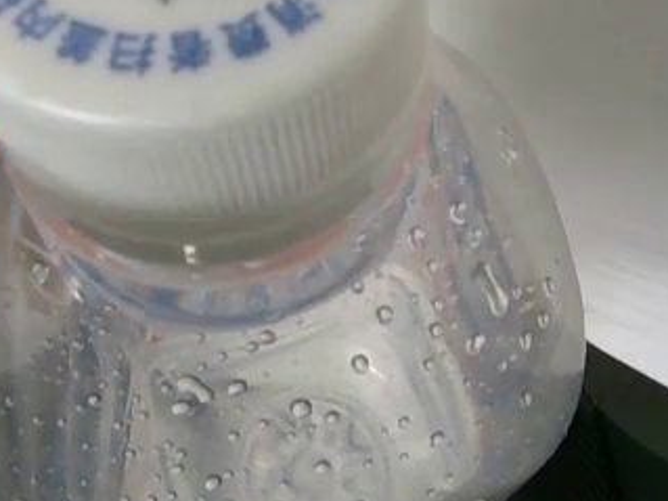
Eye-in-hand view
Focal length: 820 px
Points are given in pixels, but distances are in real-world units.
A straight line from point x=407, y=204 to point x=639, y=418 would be 0.03 meters long.
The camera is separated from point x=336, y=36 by 0.06 meters.
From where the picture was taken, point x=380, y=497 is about 0.09 meters away.
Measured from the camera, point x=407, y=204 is 0.09 meters away.
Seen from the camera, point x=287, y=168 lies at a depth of 0.07 meters.
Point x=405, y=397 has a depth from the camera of 0.09 meters.
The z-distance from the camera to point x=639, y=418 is 0.08 meters.
